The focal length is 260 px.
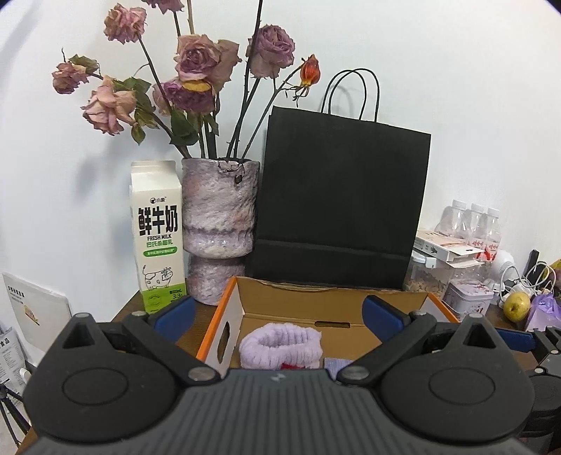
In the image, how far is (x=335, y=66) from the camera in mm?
416

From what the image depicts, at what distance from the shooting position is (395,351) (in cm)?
6.9

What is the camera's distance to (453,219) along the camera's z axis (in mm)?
476

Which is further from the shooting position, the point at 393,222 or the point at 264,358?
the point at 393,222

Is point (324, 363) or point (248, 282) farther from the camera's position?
point (248, 282)

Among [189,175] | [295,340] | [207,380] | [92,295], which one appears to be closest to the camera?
[207,380]

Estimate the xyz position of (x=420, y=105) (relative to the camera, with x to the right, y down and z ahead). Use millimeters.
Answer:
(287, -260, 431)

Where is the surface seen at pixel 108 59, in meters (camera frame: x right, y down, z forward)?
(-0.385, -0.392, 0.396)

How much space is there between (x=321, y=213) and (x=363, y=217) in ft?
0.210

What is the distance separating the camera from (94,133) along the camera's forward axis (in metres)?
0.446

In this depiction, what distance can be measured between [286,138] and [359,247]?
199mm

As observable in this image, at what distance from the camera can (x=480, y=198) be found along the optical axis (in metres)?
0.482

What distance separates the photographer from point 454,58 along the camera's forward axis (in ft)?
1.276

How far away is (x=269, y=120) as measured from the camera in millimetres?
356

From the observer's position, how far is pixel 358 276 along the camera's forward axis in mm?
403

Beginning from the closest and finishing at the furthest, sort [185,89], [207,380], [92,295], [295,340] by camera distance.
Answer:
1. [207,380]
2. [185,89]
3. [295,340]
4. [92,295]

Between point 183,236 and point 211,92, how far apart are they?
219mm

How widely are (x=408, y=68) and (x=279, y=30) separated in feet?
1.054

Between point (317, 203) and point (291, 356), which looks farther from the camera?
point (317, 203)

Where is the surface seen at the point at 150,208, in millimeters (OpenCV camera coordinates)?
(-175, -33, 326)

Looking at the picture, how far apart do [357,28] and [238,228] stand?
45.7 centimetres

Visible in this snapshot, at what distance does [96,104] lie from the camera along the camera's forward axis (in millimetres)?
218

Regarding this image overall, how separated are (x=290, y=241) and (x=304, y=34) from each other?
39.7 cm
